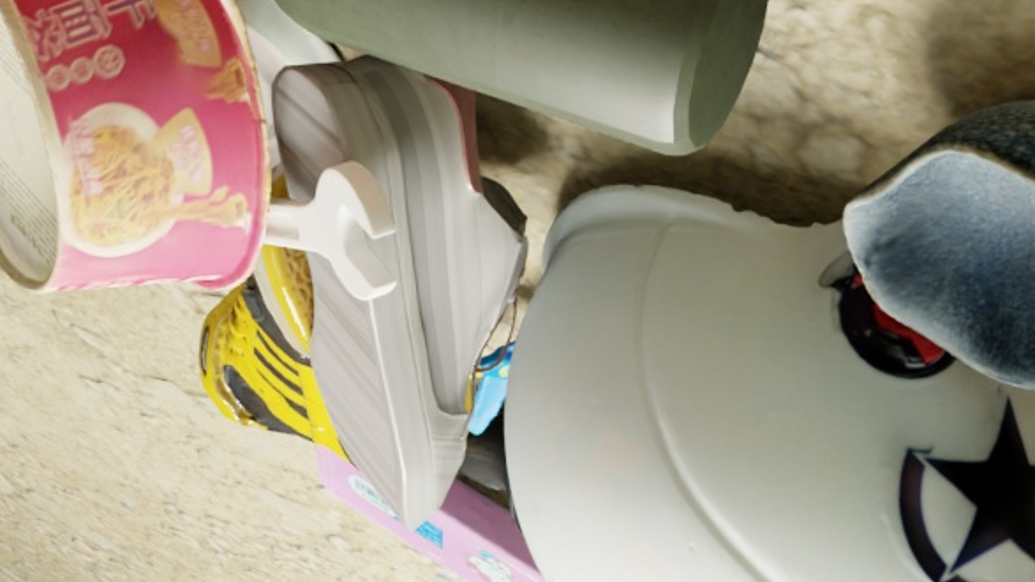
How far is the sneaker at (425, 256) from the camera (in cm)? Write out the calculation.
Edges: (288, 67), (435, 512)
Actual size across the view ≈ 19.0 cm
Size in pixels = √((435 - 288)² + (512 - 67)²) = 469 px
Focal length ≈ 1620 px
Depth = focal length · actual size / size in pixels = 1620 · 19.0 / 469 = 65.6 cm
